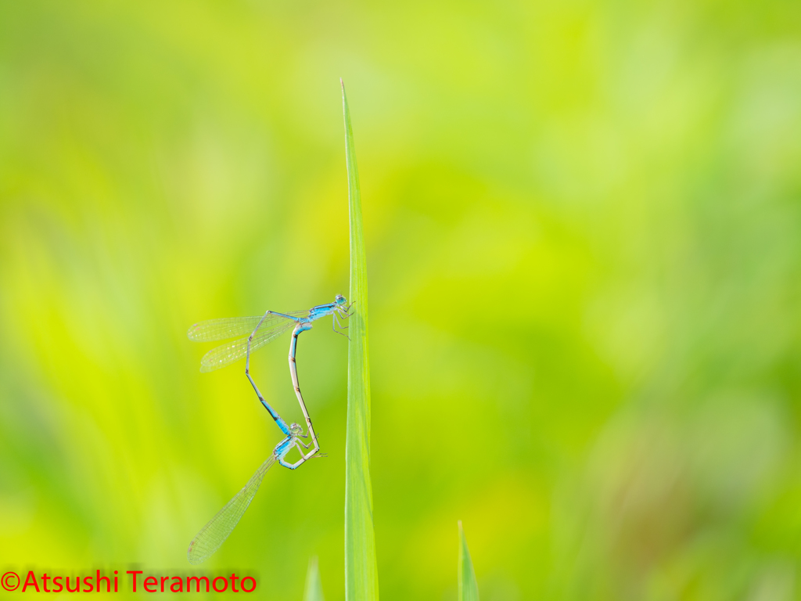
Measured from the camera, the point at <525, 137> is 0.15 m away.
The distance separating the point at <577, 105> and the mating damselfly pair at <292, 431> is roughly 0.07 m.
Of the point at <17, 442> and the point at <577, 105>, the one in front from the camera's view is the point at <17, 442>.
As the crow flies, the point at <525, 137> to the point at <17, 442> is 0.09 m.
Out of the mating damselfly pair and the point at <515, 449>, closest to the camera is the mating damselfly pair.
